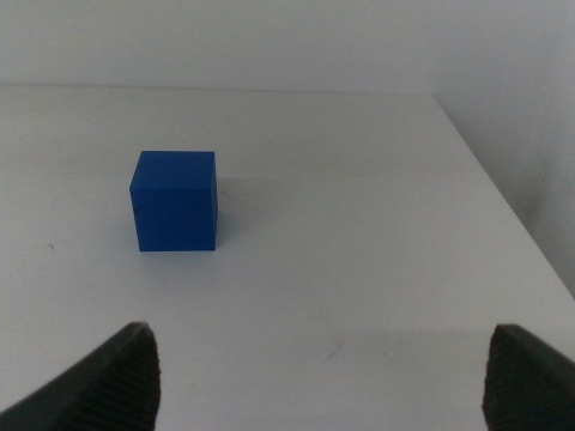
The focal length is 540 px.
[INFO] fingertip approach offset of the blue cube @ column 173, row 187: 0.236 meters
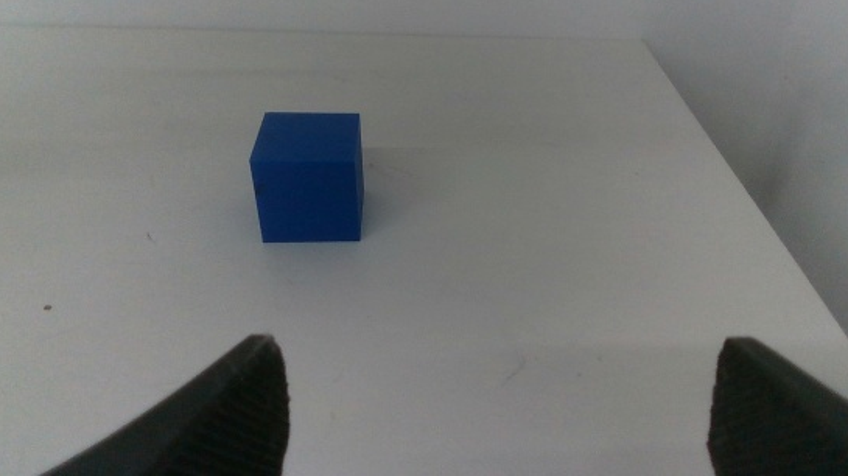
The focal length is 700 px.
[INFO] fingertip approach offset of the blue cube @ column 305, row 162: 0.235 meters
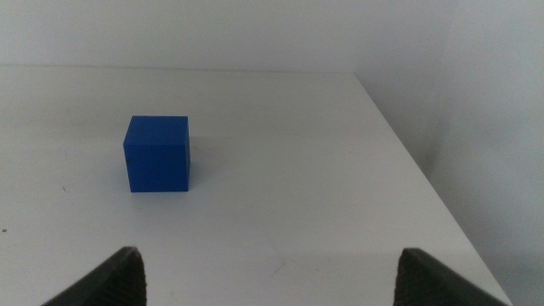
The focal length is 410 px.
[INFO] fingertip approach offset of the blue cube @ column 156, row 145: 0.236 meters
